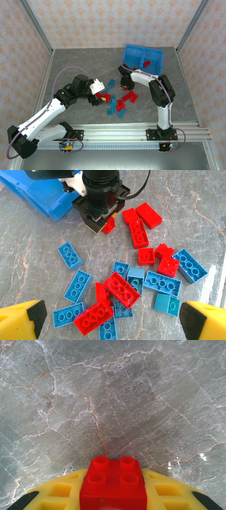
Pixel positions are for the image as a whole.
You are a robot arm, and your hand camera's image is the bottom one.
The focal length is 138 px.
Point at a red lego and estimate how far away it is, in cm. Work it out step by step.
Pixel: (112, 481)
Edge pixels: (83, 483), (143, 483)
Span in pixels = 143 − 83 = 60 px
Real span ≈ 3.1 cm
Depth = focal length × real span ÷ span in pixels = 138 × 3.1 ÷ 60 = 7.1 cm
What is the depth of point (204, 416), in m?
0.08
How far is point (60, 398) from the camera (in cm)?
8.6
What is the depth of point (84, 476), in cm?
7.9
